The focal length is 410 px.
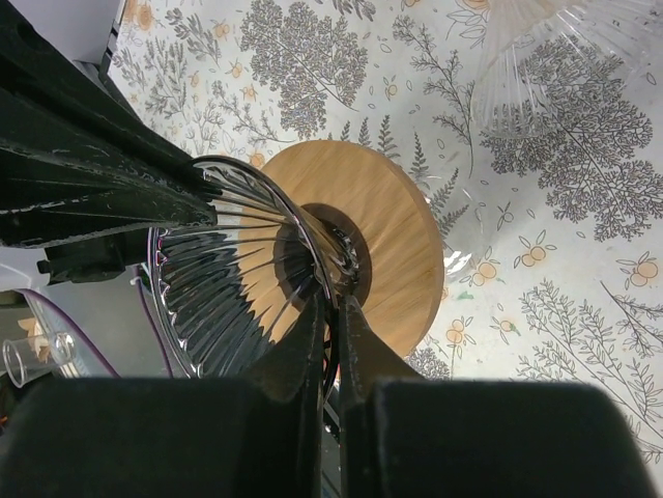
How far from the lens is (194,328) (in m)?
0.195

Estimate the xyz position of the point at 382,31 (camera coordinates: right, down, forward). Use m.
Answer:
(0.037, -0.172, 0.312)

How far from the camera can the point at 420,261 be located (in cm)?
17.2

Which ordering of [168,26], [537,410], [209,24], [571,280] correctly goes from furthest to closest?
[168,26] > [209,24] > [571,280] > [537,410]

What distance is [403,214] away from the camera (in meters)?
0.172

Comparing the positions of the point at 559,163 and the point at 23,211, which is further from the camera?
the point at 559,163

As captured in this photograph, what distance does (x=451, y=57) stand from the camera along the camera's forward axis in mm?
287

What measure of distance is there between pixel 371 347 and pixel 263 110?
13.90 inches

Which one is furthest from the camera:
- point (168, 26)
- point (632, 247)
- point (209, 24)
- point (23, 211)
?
point (168, 26)

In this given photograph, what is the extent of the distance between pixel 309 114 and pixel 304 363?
0.319 metres

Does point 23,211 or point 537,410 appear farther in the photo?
point 23,211

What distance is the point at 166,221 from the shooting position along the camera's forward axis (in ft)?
0.532

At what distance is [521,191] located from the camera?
276 mm

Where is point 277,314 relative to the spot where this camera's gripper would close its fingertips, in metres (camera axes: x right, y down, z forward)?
(-0.029, 0.012, 0.061)

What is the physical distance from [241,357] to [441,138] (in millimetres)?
211

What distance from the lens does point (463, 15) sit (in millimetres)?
277

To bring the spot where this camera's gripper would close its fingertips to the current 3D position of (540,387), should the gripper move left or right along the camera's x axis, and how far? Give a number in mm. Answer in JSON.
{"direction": "right", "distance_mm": 18}

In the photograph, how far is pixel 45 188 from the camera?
0.454ft

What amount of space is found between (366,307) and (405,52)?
0.705 feet

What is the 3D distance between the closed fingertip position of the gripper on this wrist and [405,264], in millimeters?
44

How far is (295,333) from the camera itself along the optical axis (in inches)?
4.07

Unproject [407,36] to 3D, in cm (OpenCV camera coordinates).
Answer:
(5.4, -16.2, 30.2)

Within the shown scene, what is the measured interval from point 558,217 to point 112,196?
25.7 cm

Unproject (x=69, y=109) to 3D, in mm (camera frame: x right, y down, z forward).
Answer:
(-87, -47, 131)

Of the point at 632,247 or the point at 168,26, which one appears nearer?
the point at 632,247

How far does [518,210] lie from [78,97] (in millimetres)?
258

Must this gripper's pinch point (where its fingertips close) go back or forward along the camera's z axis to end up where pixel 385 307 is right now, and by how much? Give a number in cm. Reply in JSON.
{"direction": "forward", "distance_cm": 3.5}
